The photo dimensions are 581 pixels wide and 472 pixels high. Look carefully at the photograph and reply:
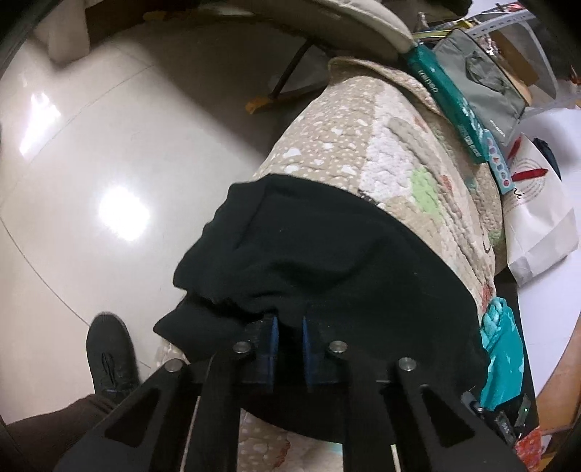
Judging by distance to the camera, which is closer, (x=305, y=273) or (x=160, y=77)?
(x=305, y=273)

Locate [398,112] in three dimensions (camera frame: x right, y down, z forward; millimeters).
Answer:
(170, -207, 276)

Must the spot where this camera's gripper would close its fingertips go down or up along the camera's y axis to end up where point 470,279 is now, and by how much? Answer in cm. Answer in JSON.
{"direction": "down", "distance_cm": 3.4}

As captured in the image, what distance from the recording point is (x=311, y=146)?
208mm

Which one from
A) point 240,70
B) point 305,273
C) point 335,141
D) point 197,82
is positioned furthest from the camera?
point 240,70

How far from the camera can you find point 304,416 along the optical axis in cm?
11.2

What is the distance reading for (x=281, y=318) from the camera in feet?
0.39

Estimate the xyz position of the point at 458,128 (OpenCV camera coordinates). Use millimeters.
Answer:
(393, -270, 357)

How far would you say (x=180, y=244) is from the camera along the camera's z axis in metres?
0.40

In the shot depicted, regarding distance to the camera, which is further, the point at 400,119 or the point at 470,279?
the point at 470,279

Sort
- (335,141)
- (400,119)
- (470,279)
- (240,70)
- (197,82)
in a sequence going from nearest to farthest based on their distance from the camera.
(335,141), (400,119), (470,279), (197,82), (240,70)

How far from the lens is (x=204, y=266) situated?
0.434 ft

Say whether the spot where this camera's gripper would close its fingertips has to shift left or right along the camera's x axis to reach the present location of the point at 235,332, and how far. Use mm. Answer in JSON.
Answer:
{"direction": "left", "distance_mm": 30}

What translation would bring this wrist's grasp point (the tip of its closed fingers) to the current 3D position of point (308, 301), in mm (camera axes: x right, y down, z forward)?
(12, 1, 6)

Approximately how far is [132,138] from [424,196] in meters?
0.58

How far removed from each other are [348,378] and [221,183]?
0.49 metres

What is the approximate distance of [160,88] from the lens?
0.42 meters

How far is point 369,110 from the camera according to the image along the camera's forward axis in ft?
0.81

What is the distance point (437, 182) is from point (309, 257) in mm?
274

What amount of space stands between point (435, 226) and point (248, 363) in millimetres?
278

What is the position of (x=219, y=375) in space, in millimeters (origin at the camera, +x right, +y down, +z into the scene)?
(-23, 42, 60)

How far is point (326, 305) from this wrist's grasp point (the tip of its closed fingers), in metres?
0.03

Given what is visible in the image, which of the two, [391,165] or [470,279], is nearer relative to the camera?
[391,165]

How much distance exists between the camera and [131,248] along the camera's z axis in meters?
0.35

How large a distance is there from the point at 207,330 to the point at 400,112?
0.39 meters

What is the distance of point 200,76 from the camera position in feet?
1.62

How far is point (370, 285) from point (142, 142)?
1.735 ft
